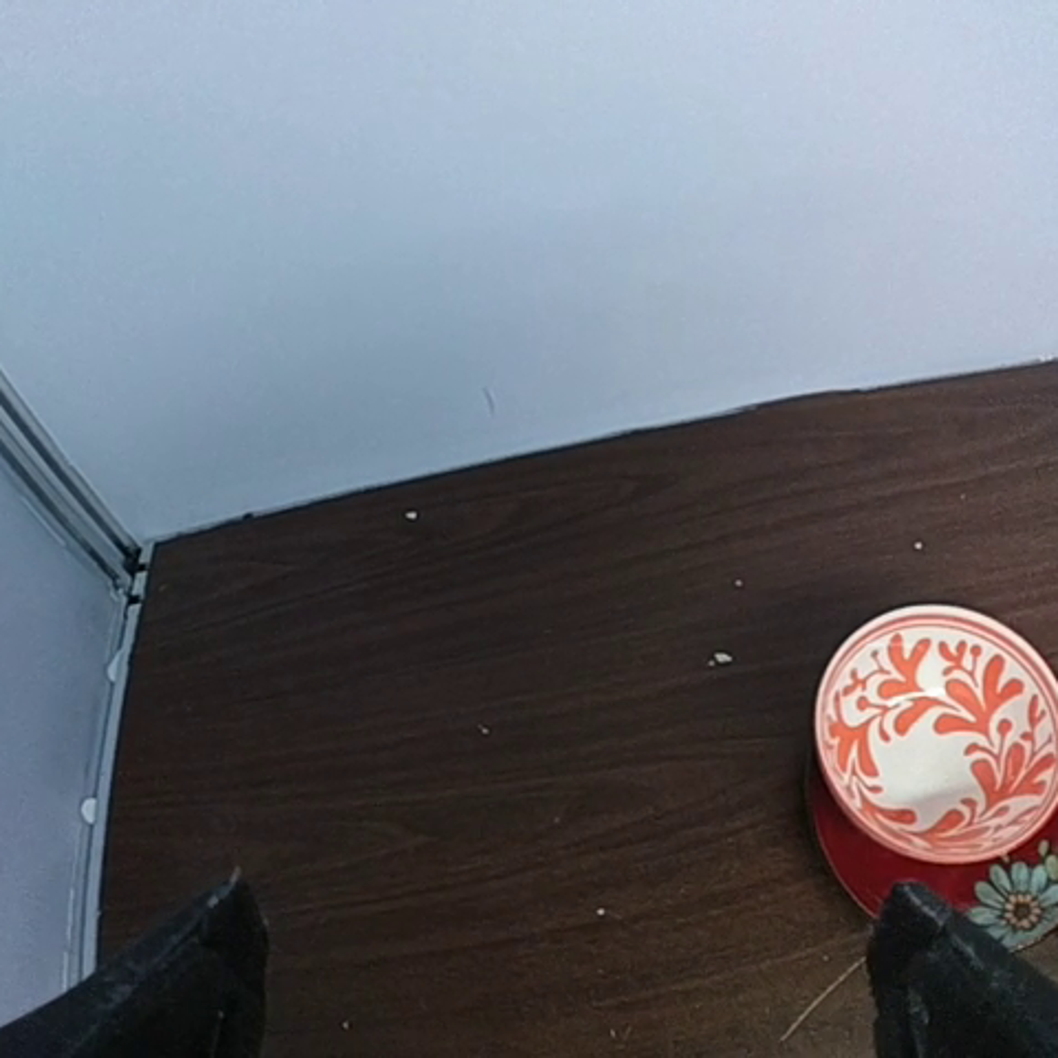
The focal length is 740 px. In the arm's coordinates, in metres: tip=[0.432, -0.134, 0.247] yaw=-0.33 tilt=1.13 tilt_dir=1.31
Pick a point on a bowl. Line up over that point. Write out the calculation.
Bowl: at (944, 728)
Where the gripper would land: (639, 1026)
Gap right in the picture ≈ 0.148 m
Gap up in the picture ≈ 0.116 m
Picture right, in the arm's axes = (cos(yaw), sin(yaw)) = (cos(-0.33), sin(-0.33)) = (0.946, -0.324)
Picture up, in the arm's axes = (-sin(yaw), cos(yaw)) = (0.324, 0.946)
Move = gap right · picture right + gap up · picture up = 0.148 · (0.946, -0.324) + 0.116 · (0.324, 0.946) = (0.178, 0.062) m
Target = tip + move = (0.432, -0.134) + (0.178, 0.062) = (0.610, -0.072) m
Length of the move = √(0.178² + 0.062²) = 0.188 m
Lined up already (within 0.02 m)? 0.188 ≥ 0.02, so no
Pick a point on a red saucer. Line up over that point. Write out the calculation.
Red saucer: at (1017, 893)
Where the gripper would land: (639, 1026)
Gap right in the picture ≈ 0.174 m
Gap up in the picture ≈ 0.035 m
Picture right, in the arm's axes = (cos(yaw), sin(yaw)) = (cos(-0.33), sin(-0.33)) = (0.946, -0.324)
Picture up, in the arm's axes = (-sin(yaw), cos(yaw)) = (0.324, 0.946)
Move = gap right · picture right + gap up · picture up = 0.174 · (0.946, -0.324) + 0.035 · (0.324, 0.946) = (0.176, -0.023) m
Target = tip + move = (0.432, -0.134) + (0.176, -0.023) = (0.608, -0.157) m
Length of the move = √(0.176² + (-0.023)²) = 0.177 m
Lined up already (within 0.02 m)? 0.177 ≥ 0.02, so no
